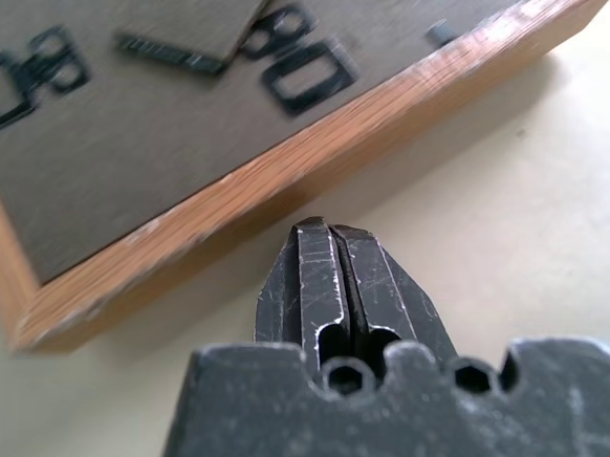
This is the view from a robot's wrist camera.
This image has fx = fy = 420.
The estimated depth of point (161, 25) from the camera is 10.8 cm.
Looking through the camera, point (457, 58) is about 10.1 cm away.
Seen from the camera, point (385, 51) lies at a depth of 10.4 cm.
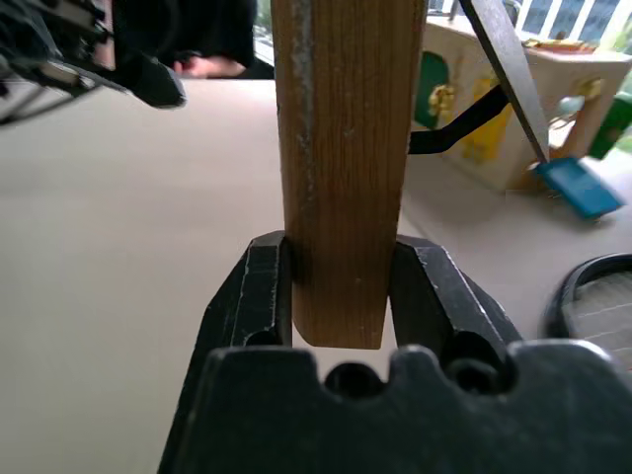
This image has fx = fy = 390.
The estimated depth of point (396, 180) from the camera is 8.7 cm.
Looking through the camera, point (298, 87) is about 8.0 cm away.
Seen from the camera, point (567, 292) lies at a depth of 26.4 cm.
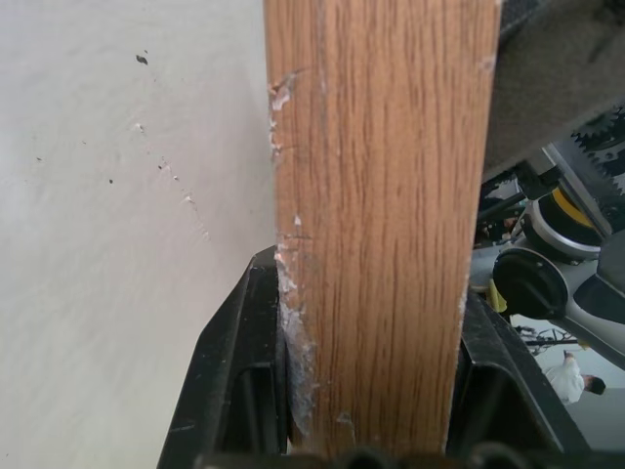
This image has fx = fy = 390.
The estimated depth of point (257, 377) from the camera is 6.1 cm.
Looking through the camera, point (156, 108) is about 13.4 cm away.
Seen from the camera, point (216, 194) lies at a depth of 15.6 cm.
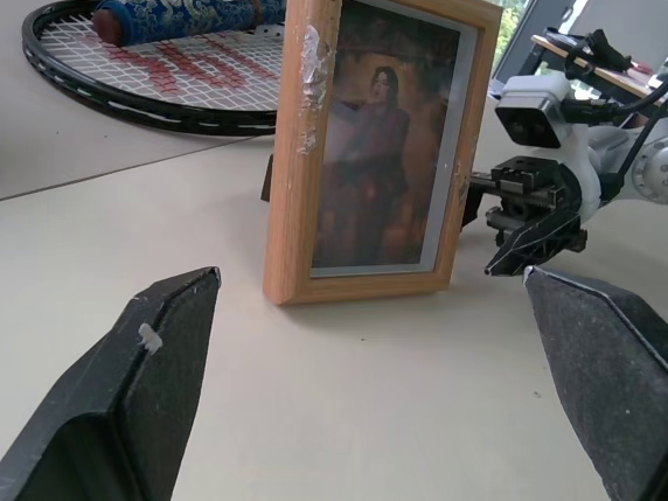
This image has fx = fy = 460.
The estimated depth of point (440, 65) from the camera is 25.9 cm.
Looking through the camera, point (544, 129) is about 30.1 cm away.
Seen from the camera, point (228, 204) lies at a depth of 29.9 cm.
